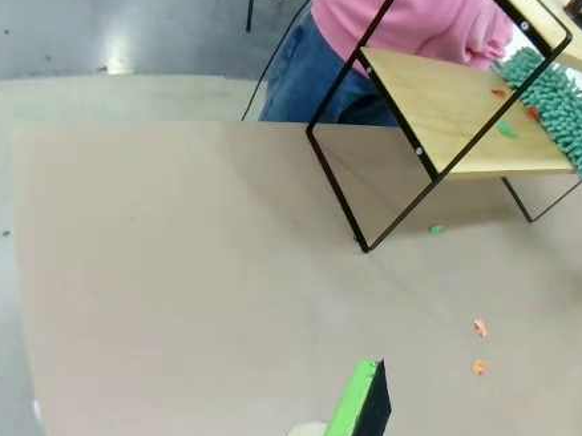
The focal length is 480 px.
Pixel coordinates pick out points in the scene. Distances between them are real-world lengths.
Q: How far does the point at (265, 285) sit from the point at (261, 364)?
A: 10.5 centimetres
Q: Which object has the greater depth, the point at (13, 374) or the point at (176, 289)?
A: The point at (13, 374)
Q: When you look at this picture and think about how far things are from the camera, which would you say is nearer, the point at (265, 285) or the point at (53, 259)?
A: The point at (53, 259)
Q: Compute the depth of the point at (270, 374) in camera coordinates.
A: 51.5 centimetres
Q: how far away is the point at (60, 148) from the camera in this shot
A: 53.8 centimetres
